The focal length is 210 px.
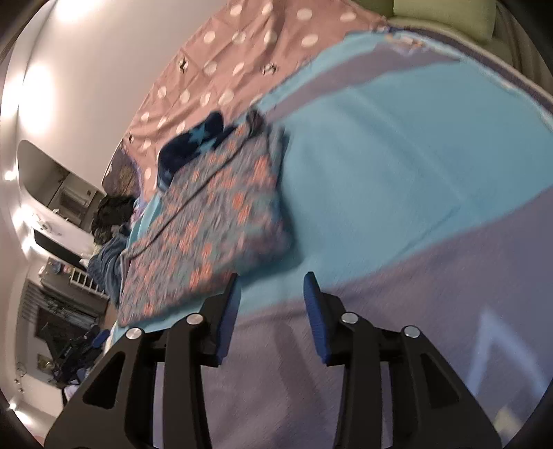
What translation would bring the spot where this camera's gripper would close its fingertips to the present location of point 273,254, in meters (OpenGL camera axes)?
(-0.002, 0.013, -0.036)

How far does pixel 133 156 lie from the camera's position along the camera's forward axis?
1.11 m

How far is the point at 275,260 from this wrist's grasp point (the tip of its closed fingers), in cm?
3.8

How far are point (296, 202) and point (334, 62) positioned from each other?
42.3cm

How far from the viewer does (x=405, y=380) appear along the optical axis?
0.154 feet

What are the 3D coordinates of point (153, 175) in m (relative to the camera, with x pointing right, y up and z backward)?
(-0.683, 0.283, -1.046)

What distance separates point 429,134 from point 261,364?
23.7 centimetres

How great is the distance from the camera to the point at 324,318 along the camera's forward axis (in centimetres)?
8.1

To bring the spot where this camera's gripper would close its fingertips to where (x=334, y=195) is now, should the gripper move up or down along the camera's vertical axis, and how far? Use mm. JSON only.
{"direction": "up", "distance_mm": 61}

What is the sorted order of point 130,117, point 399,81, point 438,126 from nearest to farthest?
point 438,126
point 399,81
point 130,117

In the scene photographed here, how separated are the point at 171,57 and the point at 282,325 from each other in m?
1.34

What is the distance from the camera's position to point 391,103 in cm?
19.1

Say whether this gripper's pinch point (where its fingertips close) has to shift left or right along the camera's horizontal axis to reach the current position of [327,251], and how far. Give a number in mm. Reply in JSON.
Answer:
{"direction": "right", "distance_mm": 36}

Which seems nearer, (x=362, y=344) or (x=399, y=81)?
(x=362, y=344)

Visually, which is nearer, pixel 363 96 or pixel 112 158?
pixel 363 96

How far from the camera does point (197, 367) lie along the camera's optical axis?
6.1 centimetres

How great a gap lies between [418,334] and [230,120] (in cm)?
75.3

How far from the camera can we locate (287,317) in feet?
0.43

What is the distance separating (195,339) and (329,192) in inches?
5.70

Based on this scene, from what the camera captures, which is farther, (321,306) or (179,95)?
(179,95)

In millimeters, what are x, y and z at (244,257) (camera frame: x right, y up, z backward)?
(-25, -26, -174)

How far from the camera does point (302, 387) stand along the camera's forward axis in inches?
3.96

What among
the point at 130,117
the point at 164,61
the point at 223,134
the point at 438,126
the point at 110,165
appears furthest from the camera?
the point at 110,165

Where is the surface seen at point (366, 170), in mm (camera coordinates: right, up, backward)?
(76, 45, -161)

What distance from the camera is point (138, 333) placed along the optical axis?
0.07m

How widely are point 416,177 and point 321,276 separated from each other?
104 mm

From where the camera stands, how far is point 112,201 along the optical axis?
115.6cm
